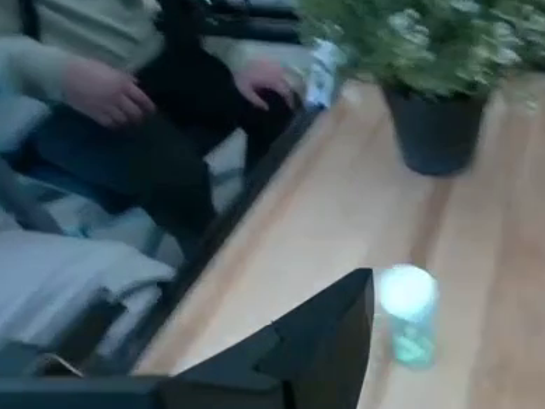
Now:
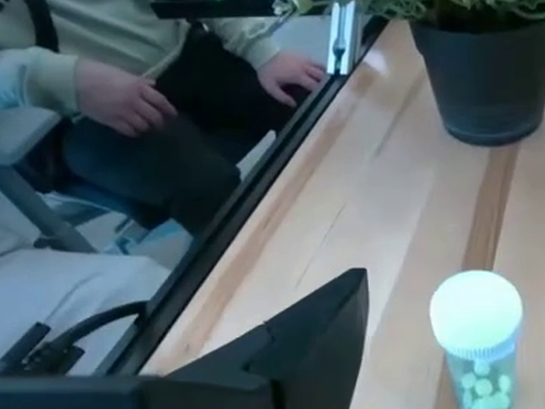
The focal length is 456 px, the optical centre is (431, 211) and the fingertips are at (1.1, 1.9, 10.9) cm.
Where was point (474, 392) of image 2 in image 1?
[405, 348]
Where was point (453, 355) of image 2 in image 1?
[391, 318]
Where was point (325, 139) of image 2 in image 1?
[309, 161]
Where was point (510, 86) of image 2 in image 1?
[450, 137]
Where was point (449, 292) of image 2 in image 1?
[387, 278]
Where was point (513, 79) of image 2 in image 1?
[452, 132]
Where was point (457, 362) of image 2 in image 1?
[395, 327]
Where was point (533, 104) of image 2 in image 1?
[467, 149]
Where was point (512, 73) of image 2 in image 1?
[451, 129]
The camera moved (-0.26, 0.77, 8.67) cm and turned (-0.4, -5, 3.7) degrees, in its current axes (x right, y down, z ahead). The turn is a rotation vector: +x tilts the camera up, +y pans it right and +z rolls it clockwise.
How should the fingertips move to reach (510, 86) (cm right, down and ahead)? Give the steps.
In image 1: (450, 137)
Lens distortion: small
Corrected for the turn = (450, 137) rotated by (0.4, 5, -3.7) degrees = (485, 131)
Shift in y = 131 − 86 = 45 px
Pixels from centre = 131 − 211 = -80 px
Depth = (focal length × move down − pixels from centre × move ahead) ÷ shift = (456 × 0.77 − (-80) × 8.67) ÷ 45 = (351.12 − (-693.6)) ÷ 45 = 1044.72 ÷ 45 = 23.2 cm
Right of the camera = (x − centre x) × depth ÷ focal length = (510 − 431) × 23.2 ÷ 456 = 4.0 cm
Down from the camera = (y − centre y) × depth ÷ focal length = (86 − 211) × 23.2 ÷ 456 = -6.4 cm
Offset = (right, down, depth) − fingertips = (4.0, -6.4, 23.2) − (1.1, 1.9, 10.9) = (2.9, -8.3, 12.3) cm
If I closed now, would that point be between the fingertips? no
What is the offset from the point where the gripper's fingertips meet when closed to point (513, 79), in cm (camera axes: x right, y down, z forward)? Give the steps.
In image 1: (452, 132)
Lens distortion: small
Corrected for the turn = (452, 132) rotated by (0.4, 5, -3.7) degrees = (487, 126)
Shift in y = 126 − 79 = 47 px
Pixels from centre = 126 − 211 = -85 px
Depth = (focal length × move down − pixels from centre × move ahead) ÷ shift = (456 × 0.77 − (-85) × 8.67) ÷ 47 = (351.12 − (-736.95)) ÷ 47 = 1088.07 ÷ 47 = 23.2 cm
Right of the camera = (x − centre x) × depth ÷ focal length = (513 − 431) × 23.2 ÷ 456 = 4.2 cm
Down from the camera = (y − centre y) × depth ÷ focal length = (79 − 211) × 23.2 ÷ 456 = -6.7 cm
Offset = (right, down, depth) − fingertips = (4.2, -6.7, 23.2) − (1.1, 1.9, 10.9) = (3.1, -8.6, 12.3) cm
If I closed now, would that point be between the fingertips? no
